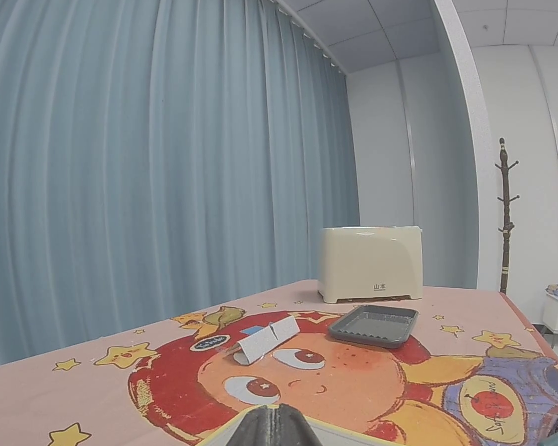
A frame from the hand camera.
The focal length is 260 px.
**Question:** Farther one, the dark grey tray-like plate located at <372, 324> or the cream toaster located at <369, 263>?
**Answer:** I'd go with the cream toaster.

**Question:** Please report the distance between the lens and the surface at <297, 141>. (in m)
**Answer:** The camera is 1.889 metres from the surface at <297, 141>.

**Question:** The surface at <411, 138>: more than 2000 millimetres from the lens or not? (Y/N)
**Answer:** Y

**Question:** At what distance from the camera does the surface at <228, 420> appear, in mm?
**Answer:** Roughly 157 millimetres.

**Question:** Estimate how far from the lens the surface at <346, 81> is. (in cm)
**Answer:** Its depth is about 302.7 centimetres.

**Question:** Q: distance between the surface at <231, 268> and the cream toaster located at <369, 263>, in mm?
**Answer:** approx 847 millimetres

